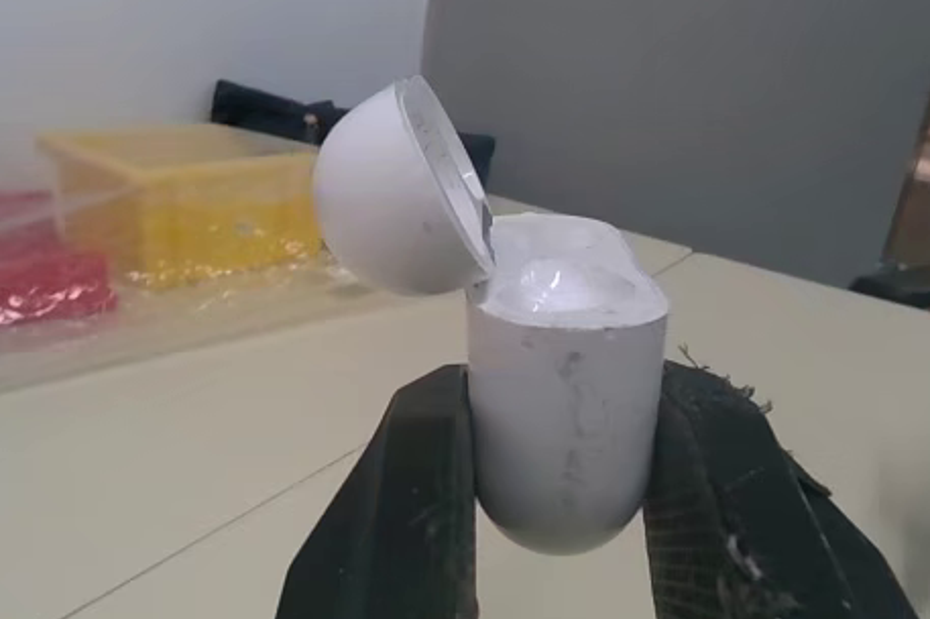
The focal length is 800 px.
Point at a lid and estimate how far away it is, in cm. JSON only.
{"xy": [403, 218], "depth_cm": 7.4}
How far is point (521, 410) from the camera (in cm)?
7.7
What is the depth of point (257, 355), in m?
0.445
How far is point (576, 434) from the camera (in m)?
0.077
